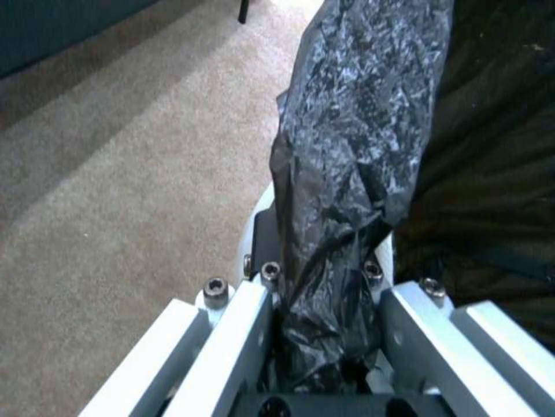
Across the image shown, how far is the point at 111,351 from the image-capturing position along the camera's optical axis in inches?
15.71

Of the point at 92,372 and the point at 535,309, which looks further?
the point at 92,372

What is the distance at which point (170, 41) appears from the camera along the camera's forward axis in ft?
2.43

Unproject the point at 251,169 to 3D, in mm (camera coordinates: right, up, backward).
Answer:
(-53, 61, -638)

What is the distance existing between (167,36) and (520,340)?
83.7cm

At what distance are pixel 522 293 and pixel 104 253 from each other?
1.699ft

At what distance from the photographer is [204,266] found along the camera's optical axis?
0.50 m

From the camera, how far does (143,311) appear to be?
17.11 inches

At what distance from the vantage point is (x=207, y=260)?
0.51 m

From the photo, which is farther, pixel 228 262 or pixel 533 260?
pixel 228 262

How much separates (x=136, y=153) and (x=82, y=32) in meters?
0.20

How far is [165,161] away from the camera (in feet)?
1.87

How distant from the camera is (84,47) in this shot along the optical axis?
2.065ft

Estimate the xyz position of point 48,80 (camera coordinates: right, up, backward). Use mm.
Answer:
(-453, 187, -561)

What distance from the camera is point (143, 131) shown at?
58.6cm

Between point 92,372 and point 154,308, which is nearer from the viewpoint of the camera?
point 92,372

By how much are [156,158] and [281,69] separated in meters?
0.44
